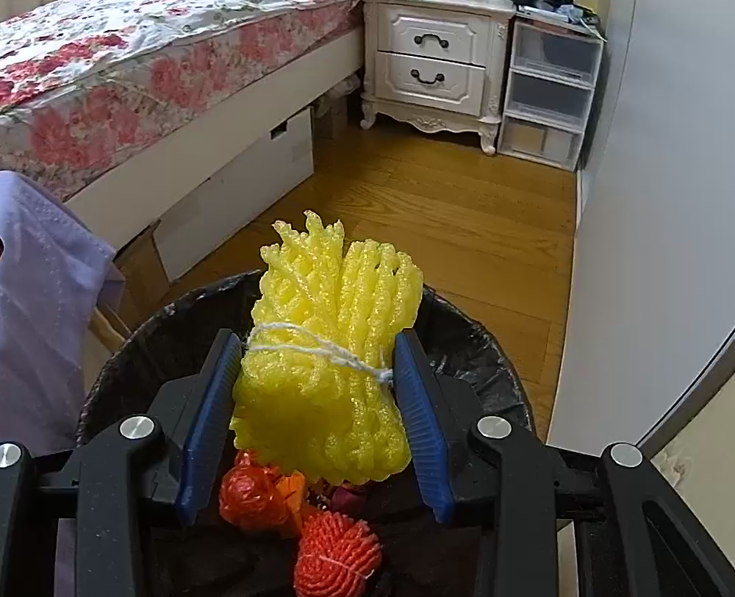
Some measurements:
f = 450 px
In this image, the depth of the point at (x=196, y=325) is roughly 31 cm.
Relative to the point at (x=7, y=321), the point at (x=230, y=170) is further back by 89 cm.
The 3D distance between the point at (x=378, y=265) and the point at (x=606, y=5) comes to 185 cm.
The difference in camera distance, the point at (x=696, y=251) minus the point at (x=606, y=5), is -93 cm.
